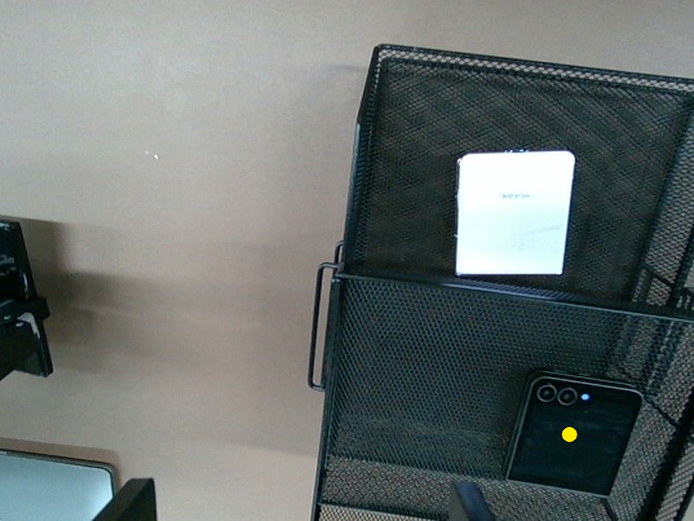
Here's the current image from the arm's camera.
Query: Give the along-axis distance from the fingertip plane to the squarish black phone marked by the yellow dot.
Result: 6.5 inches
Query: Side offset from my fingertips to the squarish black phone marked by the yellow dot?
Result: right: 6.5 inches
